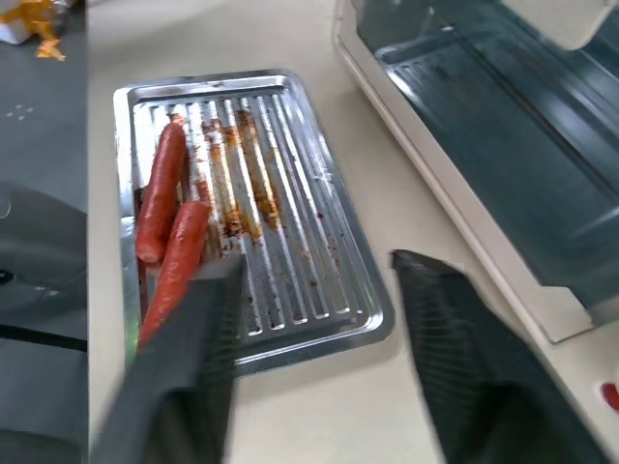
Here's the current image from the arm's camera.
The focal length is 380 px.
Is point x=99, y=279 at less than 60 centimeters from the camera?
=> yep
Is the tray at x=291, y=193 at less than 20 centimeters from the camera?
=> nope
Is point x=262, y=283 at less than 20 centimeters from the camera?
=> nope
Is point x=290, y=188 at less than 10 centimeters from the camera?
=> nope
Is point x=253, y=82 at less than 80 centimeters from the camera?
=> yep
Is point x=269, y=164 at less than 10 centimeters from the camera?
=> nope
